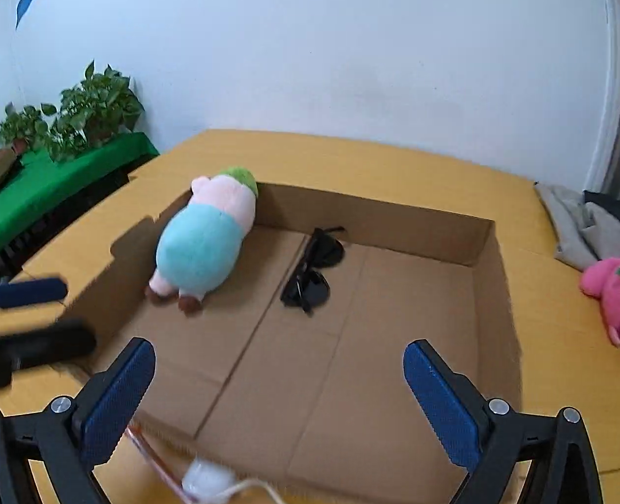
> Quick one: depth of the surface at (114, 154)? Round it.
About 0.93 metres.
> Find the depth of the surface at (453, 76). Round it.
Estimated at 0.62 metres.
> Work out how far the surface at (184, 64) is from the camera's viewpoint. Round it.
Its depth is about 0.81 metres.
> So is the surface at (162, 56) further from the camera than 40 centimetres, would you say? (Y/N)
Y.
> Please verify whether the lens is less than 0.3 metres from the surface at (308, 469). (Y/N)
Y.
